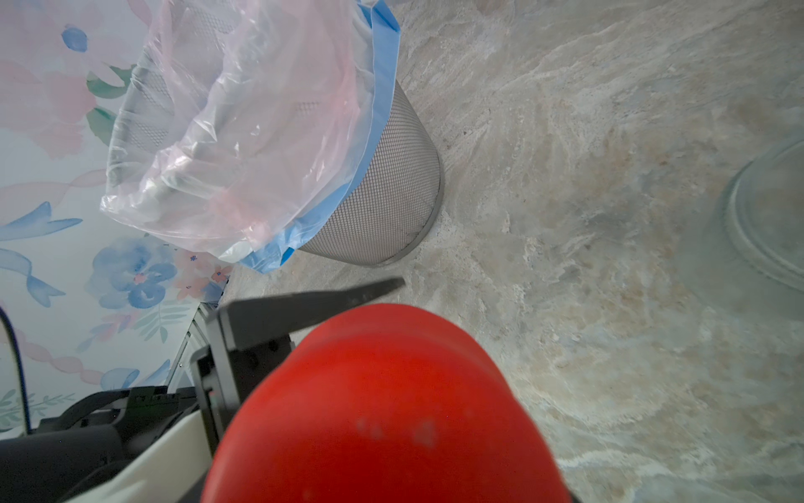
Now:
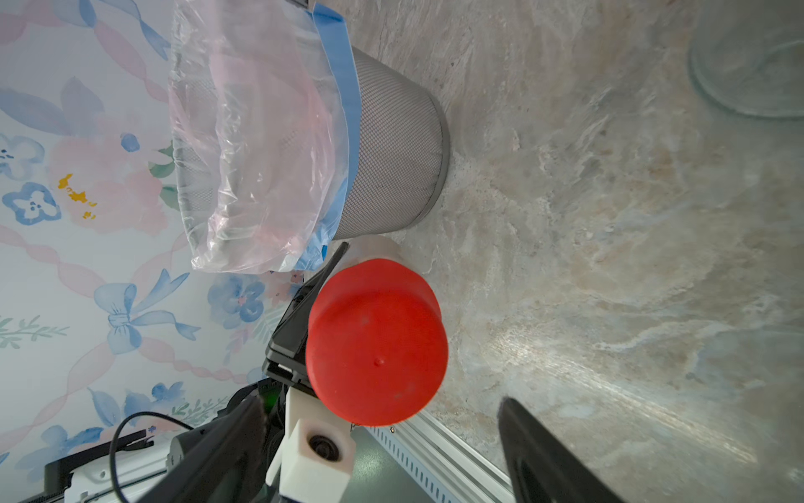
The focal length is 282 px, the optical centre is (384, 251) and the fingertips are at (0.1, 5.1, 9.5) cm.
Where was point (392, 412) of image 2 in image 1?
out of view
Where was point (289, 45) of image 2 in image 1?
[345, 16]
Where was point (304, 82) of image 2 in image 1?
[346, 60]
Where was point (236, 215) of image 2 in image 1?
[204, 161]
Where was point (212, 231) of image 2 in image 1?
[158, 169]
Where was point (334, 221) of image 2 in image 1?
[314, 225]
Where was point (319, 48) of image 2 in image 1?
[368, 42]
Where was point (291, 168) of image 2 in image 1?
[294, 142]
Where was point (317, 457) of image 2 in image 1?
out of view
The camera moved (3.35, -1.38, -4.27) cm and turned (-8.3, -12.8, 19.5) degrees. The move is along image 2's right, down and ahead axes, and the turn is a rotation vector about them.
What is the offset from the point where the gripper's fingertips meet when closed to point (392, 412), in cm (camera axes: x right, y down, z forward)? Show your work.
Match in image 1: out of view, so can't triangulate
Depth by eye ≈ 12.0 cm
Right of the camera ≈ 0.4 cm
Down from the camera ≈ 6.4 cm
Offset = (right, down, depth) - fingertips = (0.4, 6.4, 12.0) - (0.1, 5.1, 9.5) = (0.3, 1.3, 2.5) cm
Would closing now pinch that exact spot? no
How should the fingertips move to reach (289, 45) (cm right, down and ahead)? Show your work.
Match in image 1: (345, 16)
Lens distortion: small
Without the rotation = (345, 16) rotated by (8.3, 12.8, -19.5) degrees = (315, -31)
Disparity in y = -31 - 45 = -76 px
Pixels from centre = -31 - 251 = -282 px
Depth = (focal length * move down - pixels from centre * move ahead) / disparity = (282 * (-1.38) - (-282) * (-4.27)) / (-76) = (-389.16 - 1204.14) / (-76) = -1593.3 / (-76) = 21.0 cm
Right of the camera ≈ -7.0 cm
Down from the camera ≈ -14.4 cm
Offset = (right, down, depth) - fingertips = (-7.0, -14.4, 21.0) - (0.1, 5.1, 9.5) = (-7.1, -19.5, 11.5) cm
Would closing now pinch that exact spot? no
